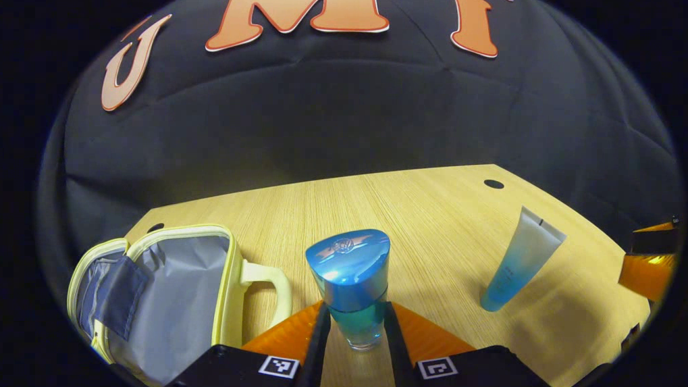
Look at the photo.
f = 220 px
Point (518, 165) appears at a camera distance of fifty-five centimetres.
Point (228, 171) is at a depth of forty-seven centimetres.
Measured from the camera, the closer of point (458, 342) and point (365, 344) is point (458, 342).
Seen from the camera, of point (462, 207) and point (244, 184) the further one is point (244, 184).
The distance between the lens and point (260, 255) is twenty-nine centimetres.
